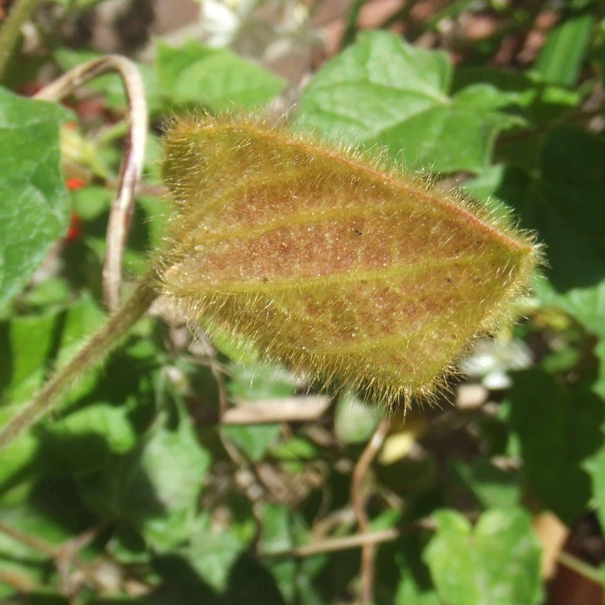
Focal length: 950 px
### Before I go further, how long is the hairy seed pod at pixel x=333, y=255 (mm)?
36

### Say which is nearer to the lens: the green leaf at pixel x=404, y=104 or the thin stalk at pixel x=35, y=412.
thin stalk

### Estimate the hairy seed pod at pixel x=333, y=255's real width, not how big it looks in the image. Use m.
0.022

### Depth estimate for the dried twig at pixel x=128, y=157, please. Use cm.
11.7

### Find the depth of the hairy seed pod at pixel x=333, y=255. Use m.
0.093

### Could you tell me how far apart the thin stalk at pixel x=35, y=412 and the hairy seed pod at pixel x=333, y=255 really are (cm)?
4.7

